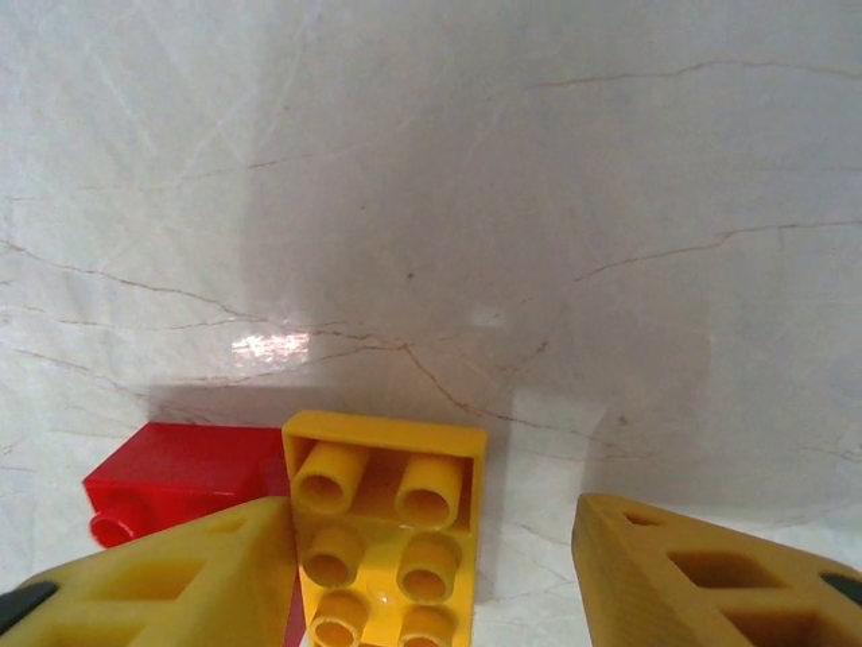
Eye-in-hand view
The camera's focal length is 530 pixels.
1. If the robot turns its camera a little to the right, does the red brick at (182, 475) move toward the middle of the view?
no
2. Want the red brick at (182, 475) farther from the image centre? Push it from which side, left or right?
right
